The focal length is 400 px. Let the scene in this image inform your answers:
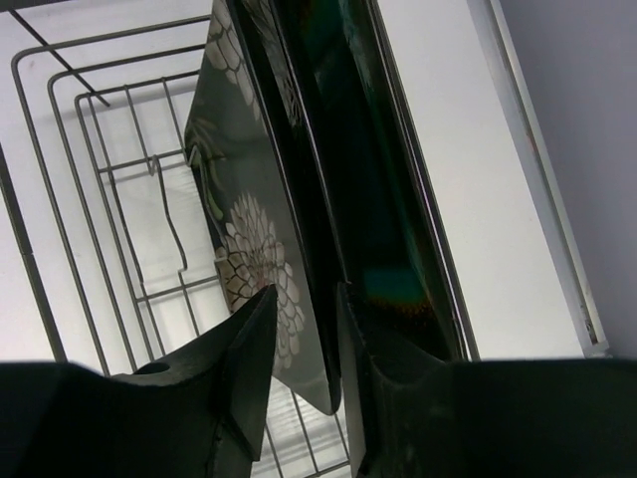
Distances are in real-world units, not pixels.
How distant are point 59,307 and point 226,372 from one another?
31.7 centimetres

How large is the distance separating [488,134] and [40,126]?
0.408m

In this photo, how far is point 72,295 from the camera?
32.3 centimetres

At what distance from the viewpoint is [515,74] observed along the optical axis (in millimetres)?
413

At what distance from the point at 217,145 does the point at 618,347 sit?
1.518ft

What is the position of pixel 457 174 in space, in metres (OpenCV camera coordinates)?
(0.134, -0.066, 0.385)

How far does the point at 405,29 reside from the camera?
38.2 centimetres

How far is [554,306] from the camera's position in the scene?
0.398m

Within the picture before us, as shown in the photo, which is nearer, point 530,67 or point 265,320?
point 265,320

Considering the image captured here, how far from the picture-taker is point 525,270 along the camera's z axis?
0.393m

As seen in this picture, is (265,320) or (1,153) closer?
(265,320)

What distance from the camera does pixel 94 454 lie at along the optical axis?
0.038 meters

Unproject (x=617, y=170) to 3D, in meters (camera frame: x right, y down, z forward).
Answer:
(0.277, -0.066, 0.363)

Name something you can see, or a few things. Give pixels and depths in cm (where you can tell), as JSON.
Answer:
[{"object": "teal plate", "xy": [373, 190]}, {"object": "rack", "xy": [101, 179], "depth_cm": 33.2}]

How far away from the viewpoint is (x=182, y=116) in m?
0.345

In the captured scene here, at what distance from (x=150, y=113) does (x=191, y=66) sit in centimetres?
5.6

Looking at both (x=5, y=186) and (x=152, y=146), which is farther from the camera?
(x=152, y=146)

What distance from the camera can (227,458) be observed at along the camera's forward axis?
7.6 cm
